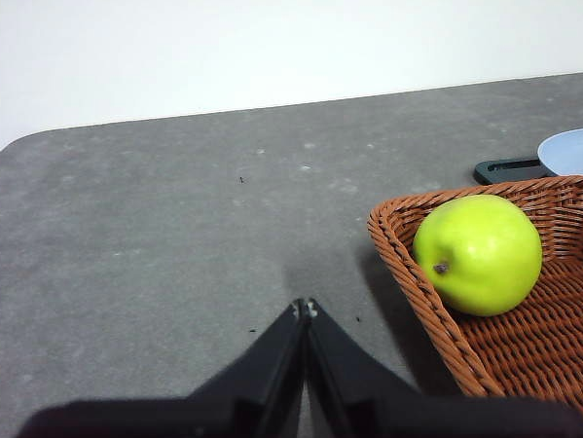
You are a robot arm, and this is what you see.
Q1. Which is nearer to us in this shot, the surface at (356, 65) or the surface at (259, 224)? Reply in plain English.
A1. The surface at (259, 224) is in front.

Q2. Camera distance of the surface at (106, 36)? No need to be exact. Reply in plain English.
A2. Maybe 68 cm.

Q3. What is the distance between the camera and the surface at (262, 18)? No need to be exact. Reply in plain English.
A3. Approximately 69 cm.

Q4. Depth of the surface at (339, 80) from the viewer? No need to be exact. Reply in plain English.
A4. Maybe 76 cm.

